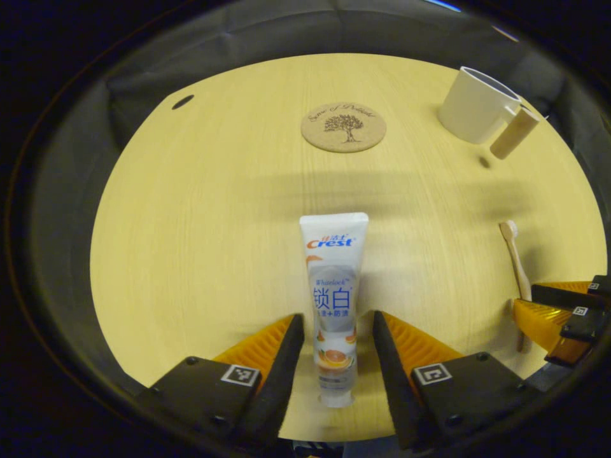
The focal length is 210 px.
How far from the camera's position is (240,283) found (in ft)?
0.55

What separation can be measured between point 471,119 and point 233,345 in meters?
0.37

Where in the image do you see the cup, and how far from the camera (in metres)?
[477,105], 0.120 metres

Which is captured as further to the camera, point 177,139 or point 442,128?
point 177,139

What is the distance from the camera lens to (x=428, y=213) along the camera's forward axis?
0.16m

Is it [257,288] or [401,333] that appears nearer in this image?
[401,333]

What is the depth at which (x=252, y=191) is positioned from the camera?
193mm

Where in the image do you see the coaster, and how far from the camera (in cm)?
[344, 127], 20.1 cm

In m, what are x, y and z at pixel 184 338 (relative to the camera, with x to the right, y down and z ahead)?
(-0.136, 0.128, 0.158)

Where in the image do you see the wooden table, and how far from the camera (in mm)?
(197, 222), 193 mm

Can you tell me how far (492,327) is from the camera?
11.4 centimetres

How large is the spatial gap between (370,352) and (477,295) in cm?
11.6

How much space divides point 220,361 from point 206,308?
3.74 inches

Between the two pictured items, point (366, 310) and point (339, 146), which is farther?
point (339, 146)

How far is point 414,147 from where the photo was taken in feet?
0.60

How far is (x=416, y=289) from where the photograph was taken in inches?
5.63

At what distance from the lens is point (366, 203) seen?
0.17 metres

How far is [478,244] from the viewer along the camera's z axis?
14.2 cm

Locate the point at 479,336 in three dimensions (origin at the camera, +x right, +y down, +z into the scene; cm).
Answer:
(16.4, 12.0, 11.5)

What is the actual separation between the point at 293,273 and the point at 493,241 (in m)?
0.20
